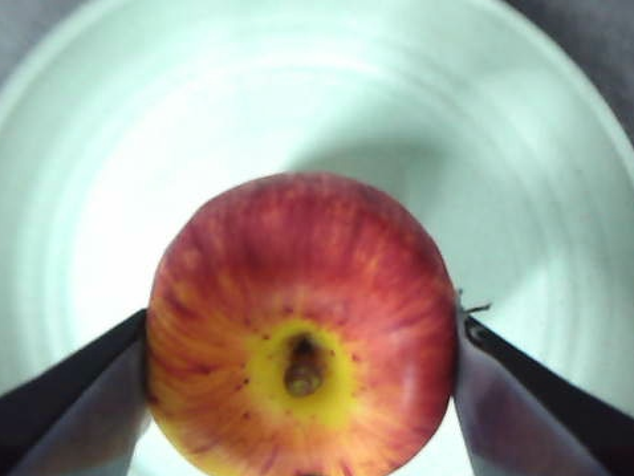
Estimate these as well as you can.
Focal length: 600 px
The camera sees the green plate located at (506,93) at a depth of 166 mm.
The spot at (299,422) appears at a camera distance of 114 mm.
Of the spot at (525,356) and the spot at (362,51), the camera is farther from the spot at (362,51).
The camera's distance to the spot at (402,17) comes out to 159 mm.
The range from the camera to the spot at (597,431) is 86 mm.
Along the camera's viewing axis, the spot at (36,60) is 167 mm out.
